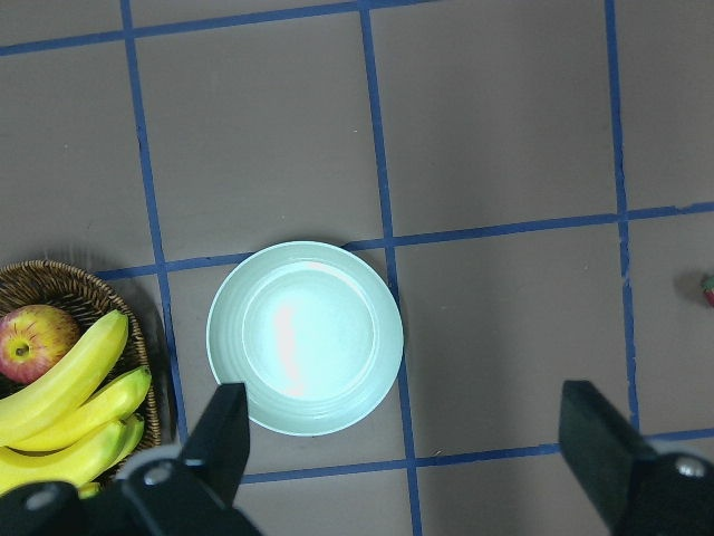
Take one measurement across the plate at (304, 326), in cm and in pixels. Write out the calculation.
Physical span ≈ 19.6 cm
Edge pixels: (240, 263), (371, 410)
Span in pixels = √((371 − 240)² + (410 − 263)²) = 197 px
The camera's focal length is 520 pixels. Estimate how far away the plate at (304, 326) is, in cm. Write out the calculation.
Distance = focal length × physical span ÷ span in pixels = 520 × 19.6 ÷ 197 = 51.7 cm
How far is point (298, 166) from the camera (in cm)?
52.7
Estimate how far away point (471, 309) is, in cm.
53.8
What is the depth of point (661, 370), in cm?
54.2
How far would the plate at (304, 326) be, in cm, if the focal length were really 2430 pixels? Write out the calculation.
Distance = focal length × physical span ÷ span in pixels = 2430 × 19.6 ÷ 197 = 241.8 cm
